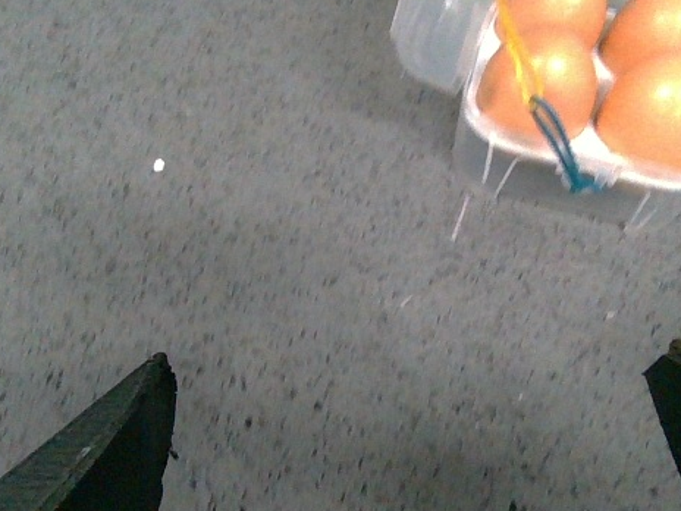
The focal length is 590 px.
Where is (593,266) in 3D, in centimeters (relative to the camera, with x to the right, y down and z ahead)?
(9.7, 0.4, 22.0)

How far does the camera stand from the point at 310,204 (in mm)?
231

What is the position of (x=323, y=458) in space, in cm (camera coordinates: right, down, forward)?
(-0.5, 6.2, 17.9)

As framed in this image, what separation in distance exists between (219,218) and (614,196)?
14.7cm

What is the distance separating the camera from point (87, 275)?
210 millimetres

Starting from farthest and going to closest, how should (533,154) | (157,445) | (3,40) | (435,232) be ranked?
1. (3,40)
2. (435,232)
3. (533,154)
4. (157,445)

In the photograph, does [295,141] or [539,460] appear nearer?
[539,460]

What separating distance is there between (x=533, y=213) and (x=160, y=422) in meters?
0.181

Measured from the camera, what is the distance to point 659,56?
0.688ft

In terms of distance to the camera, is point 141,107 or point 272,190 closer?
point 272,190

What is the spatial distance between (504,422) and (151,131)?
0.181m

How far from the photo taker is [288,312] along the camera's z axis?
0.205 metres

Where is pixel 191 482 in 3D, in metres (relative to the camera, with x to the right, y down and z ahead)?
(-0.044, 0.067, 0.175)

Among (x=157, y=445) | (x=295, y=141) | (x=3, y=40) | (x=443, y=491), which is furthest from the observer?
(x=3, y=40)

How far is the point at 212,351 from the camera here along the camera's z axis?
197 millimetres

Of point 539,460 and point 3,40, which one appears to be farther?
point 3,40

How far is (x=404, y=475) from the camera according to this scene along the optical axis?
17.8cm

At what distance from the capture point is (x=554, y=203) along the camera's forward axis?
223 millimetres

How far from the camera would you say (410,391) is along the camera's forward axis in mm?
192

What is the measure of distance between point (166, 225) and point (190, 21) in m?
0.127

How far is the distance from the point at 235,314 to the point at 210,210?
0.153ft

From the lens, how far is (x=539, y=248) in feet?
0.735

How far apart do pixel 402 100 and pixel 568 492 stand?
173mm
